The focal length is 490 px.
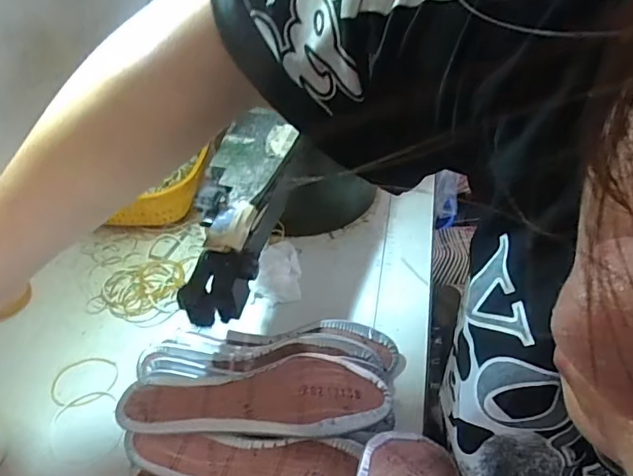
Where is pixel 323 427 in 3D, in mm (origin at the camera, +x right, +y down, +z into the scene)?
(6, 158, 401)

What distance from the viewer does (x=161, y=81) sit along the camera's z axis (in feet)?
0.952

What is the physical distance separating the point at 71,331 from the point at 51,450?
140 mm

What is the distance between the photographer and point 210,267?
16.48 inches

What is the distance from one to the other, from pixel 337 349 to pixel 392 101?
290 mm

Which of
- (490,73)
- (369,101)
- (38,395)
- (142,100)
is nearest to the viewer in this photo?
(490,73)

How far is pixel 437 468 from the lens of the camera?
1.092 ft

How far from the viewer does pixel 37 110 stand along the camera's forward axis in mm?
678

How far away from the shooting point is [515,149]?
0.222m

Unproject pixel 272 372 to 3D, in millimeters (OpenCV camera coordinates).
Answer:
(-39, 121, 434)

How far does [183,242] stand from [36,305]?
18.7cm

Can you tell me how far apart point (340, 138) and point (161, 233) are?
44.0 centimetres

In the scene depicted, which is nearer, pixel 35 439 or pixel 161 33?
pixel 161 33

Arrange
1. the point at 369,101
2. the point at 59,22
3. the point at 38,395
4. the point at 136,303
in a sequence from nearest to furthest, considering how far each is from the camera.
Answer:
the point at 369,101, the point at 38,395, the point at 136,303, the point at 59,22

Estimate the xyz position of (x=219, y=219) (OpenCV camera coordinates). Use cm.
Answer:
(-8.1, -1.4, 42.4)

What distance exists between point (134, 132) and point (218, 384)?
23.4 centimetres

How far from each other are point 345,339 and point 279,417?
0.124m

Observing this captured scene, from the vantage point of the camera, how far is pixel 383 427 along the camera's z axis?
0.444 metres

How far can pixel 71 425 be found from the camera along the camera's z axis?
49.0 centimetres

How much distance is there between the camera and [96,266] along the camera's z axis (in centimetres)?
64.1

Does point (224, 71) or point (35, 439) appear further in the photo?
point (35, 439)

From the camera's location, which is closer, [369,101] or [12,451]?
[369,101]

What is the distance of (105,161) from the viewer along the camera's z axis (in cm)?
31.6
